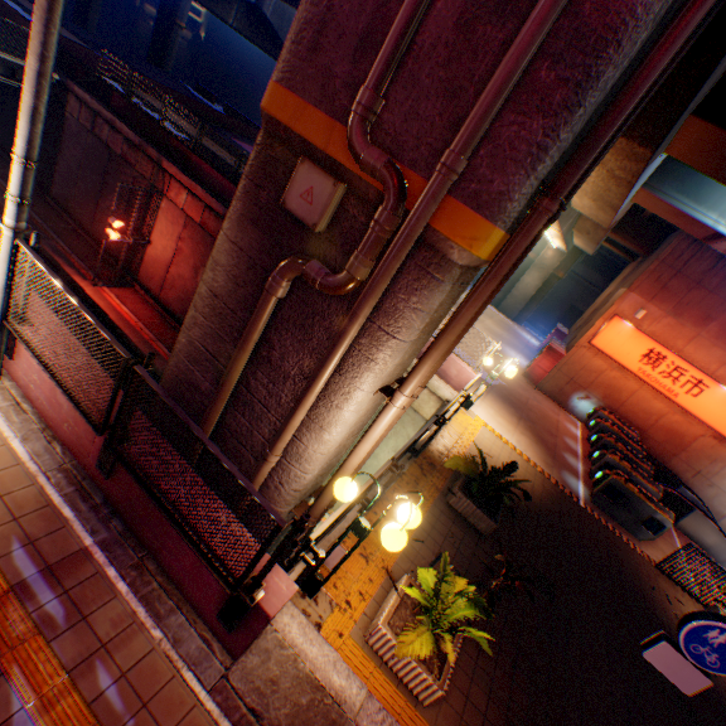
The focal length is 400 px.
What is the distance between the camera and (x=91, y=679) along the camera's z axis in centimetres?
371

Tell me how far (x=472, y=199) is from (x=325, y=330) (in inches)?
84.8

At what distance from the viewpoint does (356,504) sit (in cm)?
704

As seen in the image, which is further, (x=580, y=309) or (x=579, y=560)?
(x=580, y=309)

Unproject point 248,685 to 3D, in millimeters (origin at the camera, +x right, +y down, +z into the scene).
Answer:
(-1222, 3441, 4260)

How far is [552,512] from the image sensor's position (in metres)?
10.8

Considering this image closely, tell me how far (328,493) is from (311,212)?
3849 millimetres

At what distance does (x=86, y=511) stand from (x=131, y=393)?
6.17 feet

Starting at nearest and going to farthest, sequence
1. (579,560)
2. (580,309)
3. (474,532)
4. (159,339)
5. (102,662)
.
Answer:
(102,662)
(474,532)
(579,560)
(159,339)
(580,309)

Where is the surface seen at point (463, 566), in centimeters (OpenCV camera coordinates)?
(181, 369, 733)

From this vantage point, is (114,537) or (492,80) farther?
(114,537)

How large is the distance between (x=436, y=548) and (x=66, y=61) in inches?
1090

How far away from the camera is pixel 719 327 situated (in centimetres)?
1670

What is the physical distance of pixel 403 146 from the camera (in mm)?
4048

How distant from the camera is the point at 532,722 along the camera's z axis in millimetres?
5605

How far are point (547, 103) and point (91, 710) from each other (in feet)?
21.9

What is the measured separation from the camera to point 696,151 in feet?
23.5

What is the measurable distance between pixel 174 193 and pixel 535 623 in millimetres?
19905

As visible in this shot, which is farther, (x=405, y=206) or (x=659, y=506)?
(x=659, y=506)

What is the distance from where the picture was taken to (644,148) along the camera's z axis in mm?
5851

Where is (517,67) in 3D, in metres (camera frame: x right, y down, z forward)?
(1.24, -2.38, 3.29)

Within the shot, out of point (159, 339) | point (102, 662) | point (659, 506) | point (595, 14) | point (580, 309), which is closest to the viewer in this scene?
point (595, 14)

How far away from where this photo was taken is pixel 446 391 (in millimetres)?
13624
